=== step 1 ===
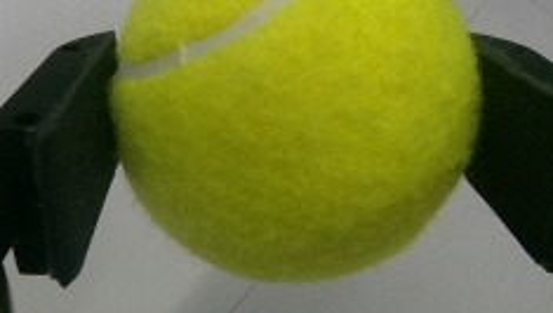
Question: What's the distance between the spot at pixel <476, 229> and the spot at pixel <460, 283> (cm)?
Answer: Approximately 2.5 centimetres.

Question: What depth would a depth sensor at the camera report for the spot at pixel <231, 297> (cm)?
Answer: About 19.2 centimetres.

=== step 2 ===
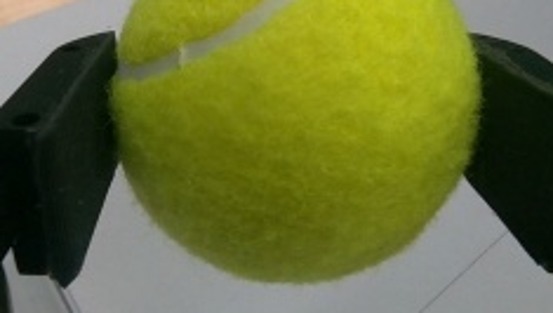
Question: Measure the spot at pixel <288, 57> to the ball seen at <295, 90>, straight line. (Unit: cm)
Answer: Approximately 0.4 centimetres.

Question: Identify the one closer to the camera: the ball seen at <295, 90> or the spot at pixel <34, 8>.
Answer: The ball seen at <295, 90>, by the look of it.

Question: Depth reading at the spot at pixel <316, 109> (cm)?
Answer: 6.4 centimetres.

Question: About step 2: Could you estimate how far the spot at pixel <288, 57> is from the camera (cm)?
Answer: The depth is 6.2 centimetres.

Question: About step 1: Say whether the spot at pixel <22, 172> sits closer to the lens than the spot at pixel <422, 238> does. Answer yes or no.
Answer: yes

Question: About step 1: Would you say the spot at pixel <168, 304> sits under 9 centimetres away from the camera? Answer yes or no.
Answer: no

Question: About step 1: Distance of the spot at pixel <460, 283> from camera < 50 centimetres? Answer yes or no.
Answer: yes

